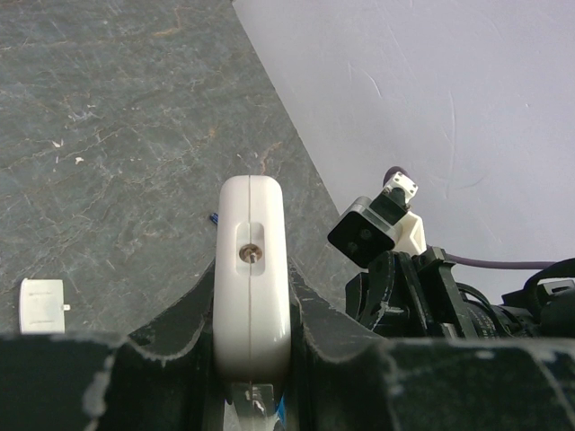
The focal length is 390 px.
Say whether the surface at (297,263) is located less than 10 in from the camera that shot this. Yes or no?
No.
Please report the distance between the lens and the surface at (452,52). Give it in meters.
0.708 m.
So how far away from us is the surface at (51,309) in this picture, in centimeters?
30.8 cm.
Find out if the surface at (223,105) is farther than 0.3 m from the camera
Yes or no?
Yes.
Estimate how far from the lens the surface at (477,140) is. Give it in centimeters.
72.3 cm.
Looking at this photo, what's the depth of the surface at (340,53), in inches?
31.4 in.
